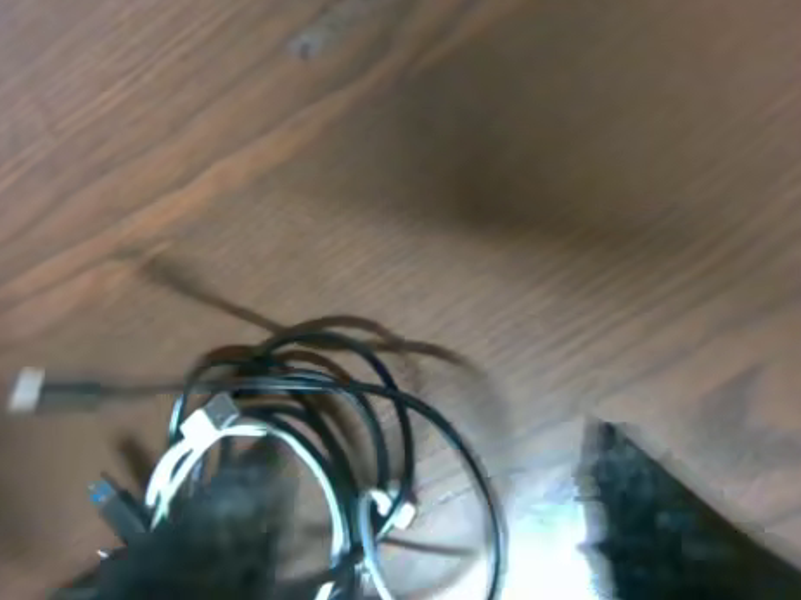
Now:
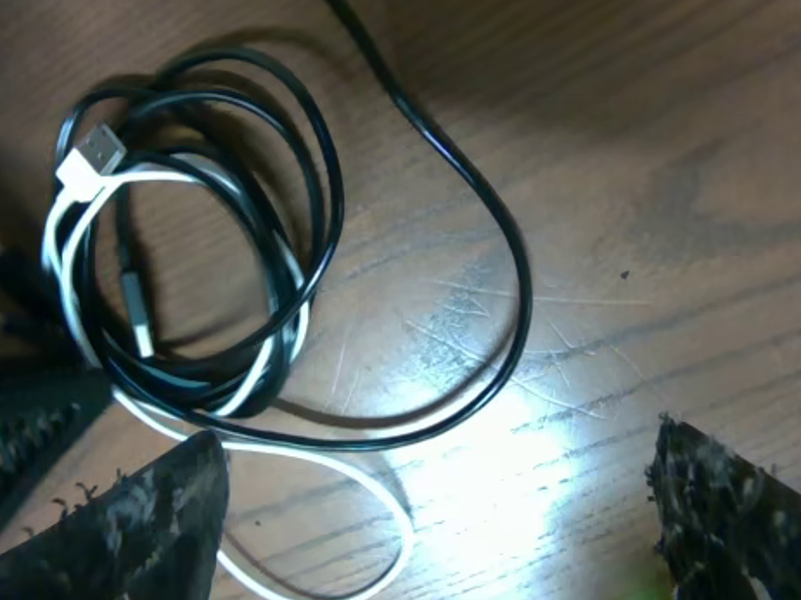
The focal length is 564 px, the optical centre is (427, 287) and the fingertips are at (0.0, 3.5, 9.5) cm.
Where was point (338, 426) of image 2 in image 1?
out of view
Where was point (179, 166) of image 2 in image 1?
[278, 424]
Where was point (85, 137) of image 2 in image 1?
[208, 401]
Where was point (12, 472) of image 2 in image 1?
out of view
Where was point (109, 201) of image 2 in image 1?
[216, 448]
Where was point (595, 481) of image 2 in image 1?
out of view
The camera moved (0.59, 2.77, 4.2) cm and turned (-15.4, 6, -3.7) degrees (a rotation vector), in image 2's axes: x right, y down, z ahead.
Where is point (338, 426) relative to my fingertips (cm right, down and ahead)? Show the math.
Same point in image 1: out of view, so can't triangulate
Estimated depth ≈ 22.2 cm
Right of the camera = (x - centre x) × depth / focal length = (338 - 427) × 22.2 / 564 = -3.5 cm
Down from the camera = (y - centre y) × depth / focal length = (426 - 287) × 22.2 / 564 = 5.5 cm
Offset = (right, down, depth) - fingertips = (-3.5, 5.5, 22.2) - (0.0, 3.5, 9.5) = (-3.5, 2.0, 12.7) cm
Between the fingers? no
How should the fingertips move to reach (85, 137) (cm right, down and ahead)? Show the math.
Same point in image 1: (208, 401)
Lens distortion: small
Without the rotation = (208, 401) rotated by (15.4, -6, 3.7) degrees = (138, 233)
Parallax in y = 233 - 137 = 96 px
Pixels from centre = 233 - 287 = -54 px
Depth = (focal length × move down - pixels from centre × move ahead) / parallax = (564 × 2.77 - (-54) × 4.2) / 96 = (1562.28 - (-226.8)) / 96 = 1789.08 / 96 = 18.6 cm
Right of the camera = (x - centre x) × depth / focal length = (85 - 427) × 18.6 / 564 = -11.3 cm
Down from the camera = (y - centre y) × depth / focal length = (137 - 287) × 18.6 / 564 = -4.9 cm
Offset = (right, down, depth) - fingertips = (-11.3, -4.9, 18.6) - (0.0, 3.5, 9.5) = (-11.3, -8.4, 9.1) cm
Between the fingers? no
